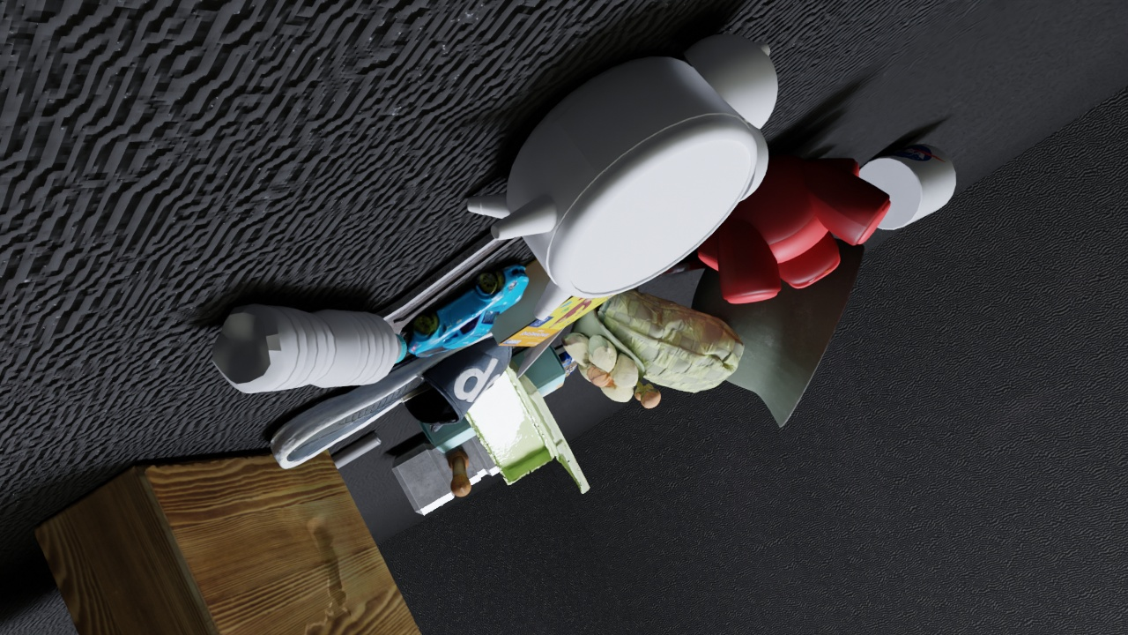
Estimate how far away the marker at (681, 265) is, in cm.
95.1
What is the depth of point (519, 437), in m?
0.837
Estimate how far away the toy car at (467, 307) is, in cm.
59.5
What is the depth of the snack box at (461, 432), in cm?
94.4
